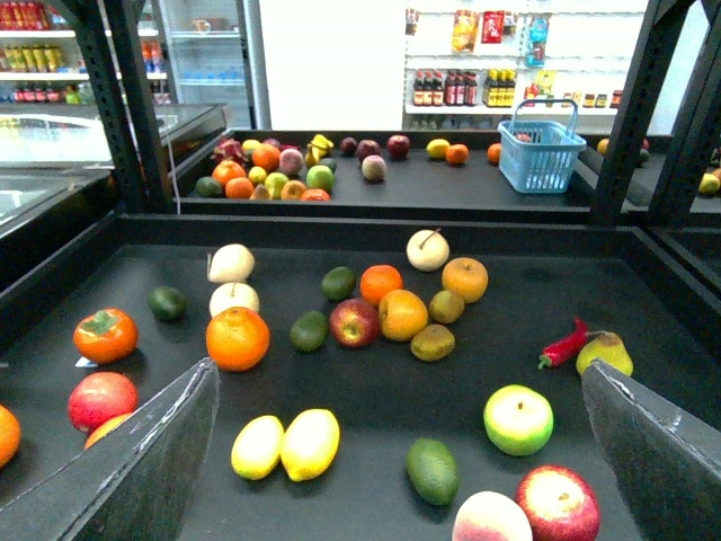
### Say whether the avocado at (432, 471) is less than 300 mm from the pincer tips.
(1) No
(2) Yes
(1)

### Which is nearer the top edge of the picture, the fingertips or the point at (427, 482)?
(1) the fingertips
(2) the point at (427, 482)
(1)

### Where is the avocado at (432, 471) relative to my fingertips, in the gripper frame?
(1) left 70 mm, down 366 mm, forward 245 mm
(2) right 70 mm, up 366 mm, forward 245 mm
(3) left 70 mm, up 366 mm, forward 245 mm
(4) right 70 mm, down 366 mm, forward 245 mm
(4)

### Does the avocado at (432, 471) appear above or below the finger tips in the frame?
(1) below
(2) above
(1)

